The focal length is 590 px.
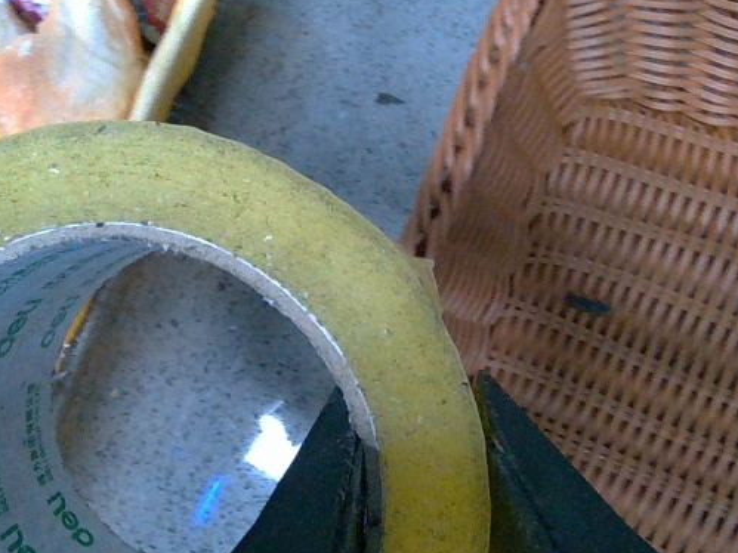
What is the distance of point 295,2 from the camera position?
0.293 metres

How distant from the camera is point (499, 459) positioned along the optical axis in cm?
8.2

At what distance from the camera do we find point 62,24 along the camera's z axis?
224 millimetres

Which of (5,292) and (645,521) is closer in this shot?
(5,292)

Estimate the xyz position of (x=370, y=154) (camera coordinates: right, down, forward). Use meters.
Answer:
(0.001, -0.056, 0.269)

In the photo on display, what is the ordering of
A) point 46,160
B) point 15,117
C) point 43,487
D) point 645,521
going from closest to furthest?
point 46,160
point 43,487
point 645,521
point 15,117

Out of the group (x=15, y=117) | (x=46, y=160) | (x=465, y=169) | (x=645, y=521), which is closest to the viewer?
(x=46, y=160)

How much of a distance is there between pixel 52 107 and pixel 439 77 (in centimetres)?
16.8

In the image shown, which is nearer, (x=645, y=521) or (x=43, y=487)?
(x=43, y=487)

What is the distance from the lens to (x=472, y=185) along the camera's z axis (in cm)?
19.9

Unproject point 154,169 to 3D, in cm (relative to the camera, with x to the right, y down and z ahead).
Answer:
(-2.9, -1.5, 7.9)

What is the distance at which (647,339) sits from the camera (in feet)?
0.732

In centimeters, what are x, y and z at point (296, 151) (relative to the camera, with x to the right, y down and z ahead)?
(-3.4, -5.9, 27.7)

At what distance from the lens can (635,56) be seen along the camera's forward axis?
0.220m

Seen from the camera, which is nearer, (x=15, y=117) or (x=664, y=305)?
(x=664, y=305)

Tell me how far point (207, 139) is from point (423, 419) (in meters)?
0.049

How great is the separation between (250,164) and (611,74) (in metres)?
0.194

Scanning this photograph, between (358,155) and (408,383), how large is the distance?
20.2 cm

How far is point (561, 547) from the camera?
6.6 centimetres

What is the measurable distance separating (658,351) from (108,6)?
25.1 centimetres

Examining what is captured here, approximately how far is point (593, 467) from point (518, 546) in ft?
0.518

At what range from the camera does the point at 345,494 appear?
0.074m

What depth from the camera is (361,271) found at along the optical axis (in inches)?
3.18
